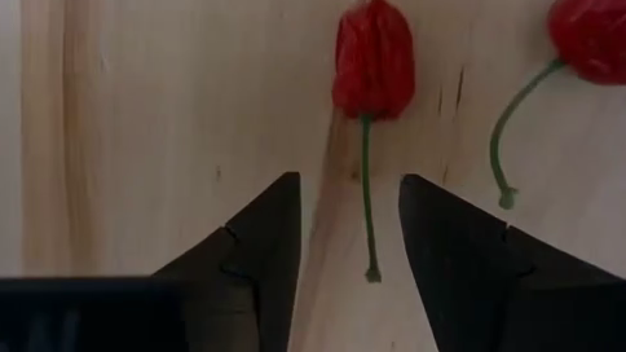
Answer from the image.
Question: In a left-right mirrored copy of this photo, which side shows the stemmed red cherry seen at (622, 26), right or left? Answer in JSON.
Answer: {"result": "left"}

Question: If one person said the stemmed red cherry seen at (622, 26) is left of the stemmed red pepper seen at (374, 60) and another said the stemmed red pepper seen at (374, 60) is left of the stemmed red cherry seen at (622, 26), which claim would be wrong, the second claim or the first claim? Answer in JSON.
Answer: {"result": "the first claim"}

